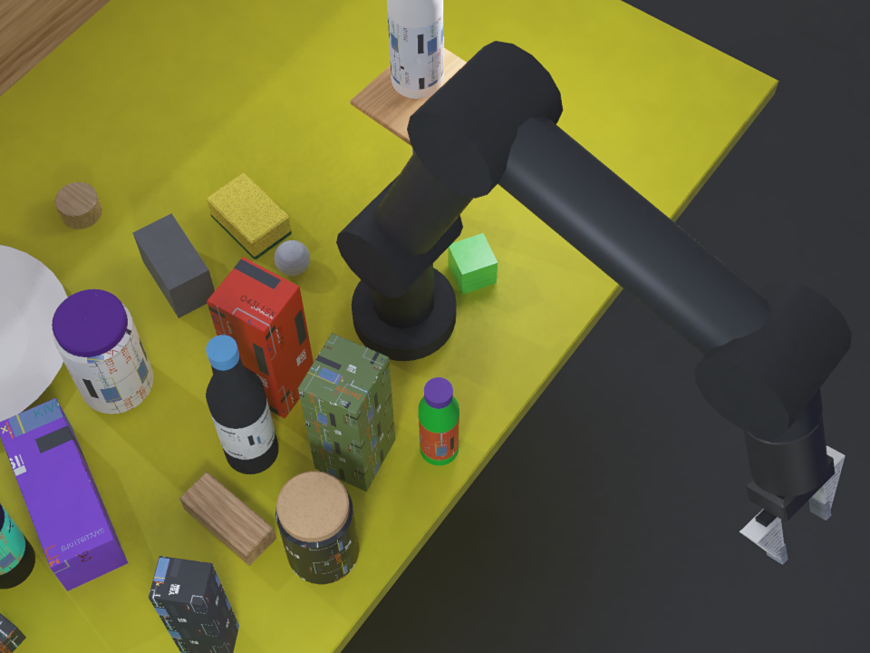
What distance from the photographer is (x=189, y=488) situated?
56.64 inches

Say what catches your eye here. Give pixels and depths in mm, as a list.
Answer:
- cylinder [78, 205]: 1630 mm
- block [174, 265]: 1546 mm

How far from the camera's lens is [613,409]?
2303mm

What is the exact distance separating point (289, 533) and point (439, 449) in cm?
21.1

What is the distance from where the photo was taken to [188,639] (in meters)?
1.319

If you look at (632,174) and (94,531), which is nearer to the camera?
(94,531)

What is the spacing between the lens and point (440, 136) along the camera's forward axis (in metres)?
1.124

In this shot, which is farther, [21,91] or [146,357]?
[21,91]

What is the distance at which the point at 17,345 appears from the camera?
1561 mm

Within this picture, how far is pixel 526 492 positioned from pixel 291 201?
78.1 centimetres

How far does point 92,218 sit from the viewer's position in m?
1.642

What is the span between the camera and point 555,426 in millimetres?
2288

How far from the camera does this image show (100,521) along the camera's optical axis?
1377mm

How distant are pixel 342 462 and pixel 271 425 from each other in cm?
8.6

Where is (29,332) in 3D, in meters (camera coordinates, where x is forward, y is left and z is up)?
(1.570, 0.476, -0.007)

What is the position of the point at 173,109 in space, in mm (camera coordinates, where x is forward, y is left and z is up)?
(1743, 341, 283)

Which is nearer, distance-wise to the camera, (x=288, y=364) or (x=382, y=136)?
(x=288, y=364)

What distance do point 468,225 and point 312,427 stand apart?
38.6cm
